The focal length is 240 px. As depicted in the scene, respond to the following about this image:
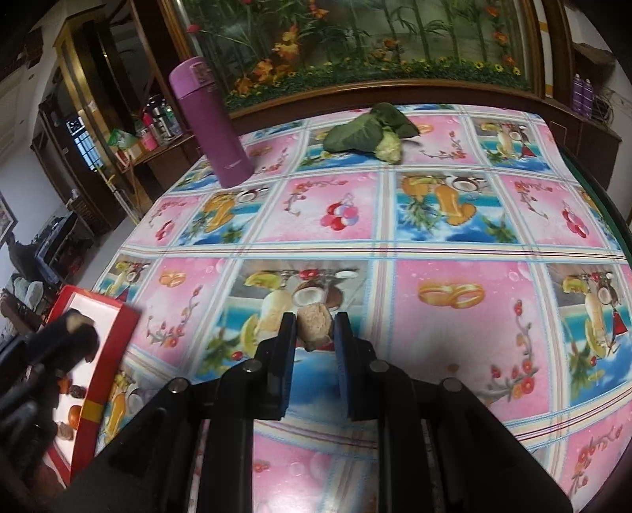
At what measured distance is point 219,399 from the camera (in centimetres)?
6.0

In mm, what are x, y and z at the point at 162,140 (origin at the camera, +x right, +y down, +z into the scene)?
(-1079, -857, 1339)

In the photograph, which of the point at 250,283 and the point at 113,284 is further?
the point at 113,284

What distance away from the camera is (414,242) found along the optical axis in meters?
0.199

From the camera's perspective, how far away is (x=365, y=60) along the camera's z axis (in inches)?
33.00

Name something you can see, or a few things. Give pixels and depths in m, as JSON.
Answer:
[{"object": "pale tan chunk", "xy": [314, 324], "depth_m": 0.120}]

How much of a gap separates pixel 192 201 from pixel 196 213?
56 mm

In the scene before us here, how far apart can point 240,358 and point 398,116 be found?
1.087ft

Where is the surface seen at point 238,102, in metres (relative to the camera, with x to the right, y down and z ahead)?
(-0.420, -0.893, 1.112)

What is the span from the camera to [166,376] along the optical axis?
0.559 ft

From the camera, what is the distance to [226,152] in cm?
33.5

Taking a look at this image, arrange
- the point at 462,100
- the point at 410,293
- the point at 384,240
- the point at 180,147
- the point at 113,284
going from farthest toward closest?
the point at 180,147, the point at 462,100, the point at 113,284, the point at 384,240, the point at 410,293

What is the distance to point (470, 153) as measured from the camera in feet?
0.907

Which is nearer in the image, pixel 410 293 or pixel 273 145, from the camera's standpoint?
pixel 410 293

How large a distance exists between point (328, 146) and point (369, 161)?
0.232ft

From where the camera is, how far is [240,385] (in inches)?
2.65

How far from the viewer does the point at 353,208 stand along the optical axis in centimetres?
25.2

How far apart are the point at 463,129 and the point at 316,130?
10.22 inches
